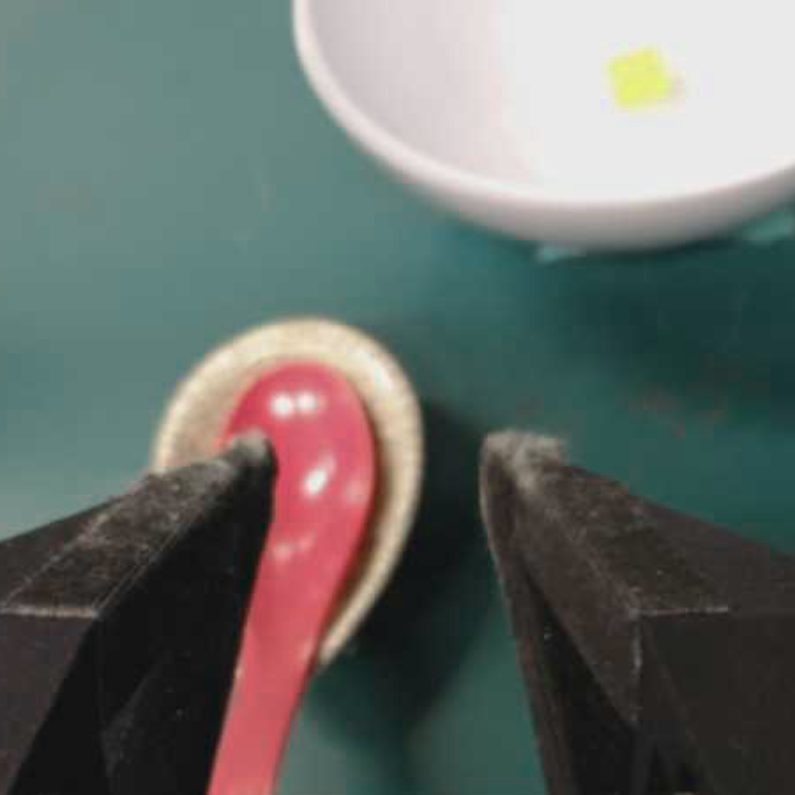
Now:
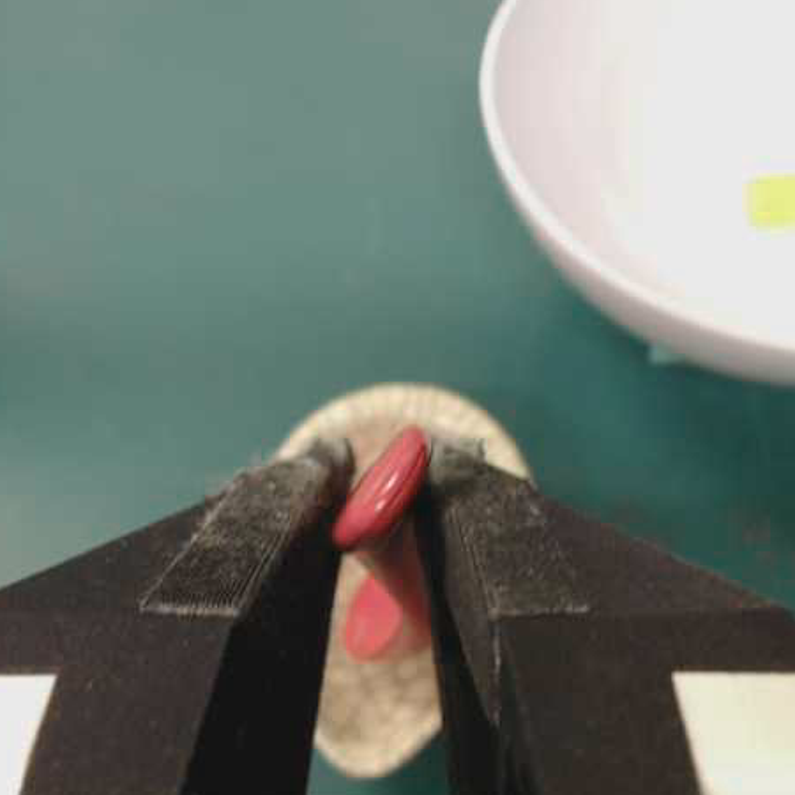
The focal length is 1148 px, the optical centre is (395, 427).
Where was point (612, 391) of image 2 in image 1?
[503, 297]
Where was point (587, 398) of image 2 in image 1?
[480, 309]
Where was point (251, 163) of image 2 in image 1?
[134, 154]
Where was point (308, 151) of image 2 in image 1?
[187, 130]
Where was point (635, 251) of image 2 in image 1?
[500, 155]
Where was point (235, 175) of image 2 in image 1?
[120, 168]
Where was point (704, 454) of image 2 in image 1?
[601, 340]
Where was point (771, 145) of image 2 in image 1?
[627, 24]
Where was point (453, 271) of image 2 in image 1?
[337, 214]
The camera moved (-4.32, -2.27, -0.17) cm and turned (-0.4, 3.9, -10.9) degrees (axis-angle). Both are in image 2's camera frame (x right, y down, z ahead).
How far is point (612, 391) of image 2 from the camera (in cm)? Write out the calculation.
Same point in image 1: (503, 297)
Lens distortion: small
With the camera's turn undone = (503, 297) rotated by (0.4, -3.9, 10.9) degrees = (448, 305)
Shift in x = 448 - 612 = -164 px
Pixels from centre = 448 - 395 = 53 px
Depth = (focal length * move right - pixels from centre * move ahead) / shift = (1148 * (-4.32) - 53 * (-0.17)) / (-164) = (-4959.36 - (-9.01)) / (-164) = -4950.35 / (-164) = 30.2 cm
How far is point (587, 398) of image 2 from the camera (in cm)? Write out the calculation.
Same point in image 1: (480, 309)
Lens distortion: small
With the camera's turn undone = (480, 309) rotated by (0.4, -3.9, 10.9) degrees = (424, 312)
Shift in x = 424 - 587 = -163 px
Pixels from centre = 424 - 395 = 29 px
Depth = (focal length * move right - pixels from centre * move ahead) / shift = (1148 * (-4.32) - 29 * (-0.17)) / (-163) = (-4959.36 - (-4.93)) / (-163) = -4954.43 / (-163) = 30.4 cm
